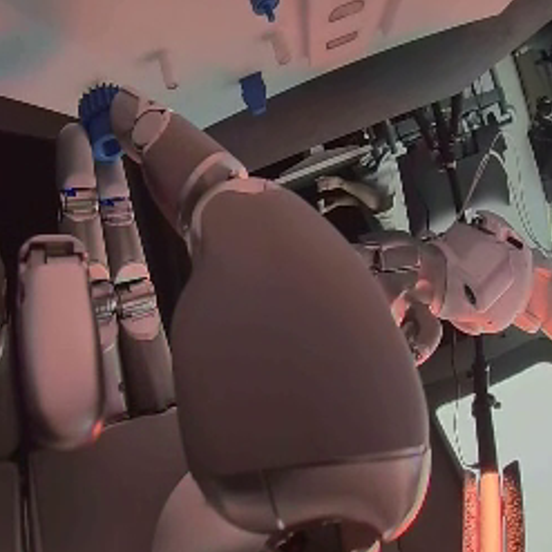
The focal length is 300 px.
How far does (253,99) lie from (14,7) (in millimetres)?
176

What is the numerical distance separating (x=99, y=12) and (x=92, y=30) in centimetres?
1.1

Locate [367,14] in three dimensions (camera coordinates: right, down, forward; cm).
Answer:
(7.0, -13.3, 17.1)

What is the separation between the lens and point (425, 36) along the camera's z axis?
0.850 ft

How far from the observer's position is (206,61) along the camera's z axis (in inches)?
6.89

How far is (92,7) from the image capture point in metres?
0.09

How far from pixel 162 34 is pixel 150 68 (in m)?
0.03

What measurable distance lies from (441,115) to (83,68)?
870mm

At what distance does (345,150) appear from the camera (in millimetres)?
1568

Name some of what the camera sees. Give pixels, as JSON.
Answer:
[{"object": "small blue gear", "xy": [103, 119]}]

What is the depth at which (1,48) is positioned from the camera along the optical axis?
0.246 feet

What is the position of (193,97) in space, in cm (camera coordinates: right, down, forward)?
(-6.1, -11.5, 21.6)

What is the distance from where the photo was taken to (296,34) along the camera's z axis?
0.18 meters

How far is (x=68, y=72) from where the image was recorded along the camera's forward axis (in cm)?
11.7

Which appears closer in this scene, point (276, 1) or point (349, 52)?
point (276, 1)

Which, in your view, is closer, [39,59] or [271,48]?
[39,59]

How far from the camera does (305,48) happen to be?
20.2 cm
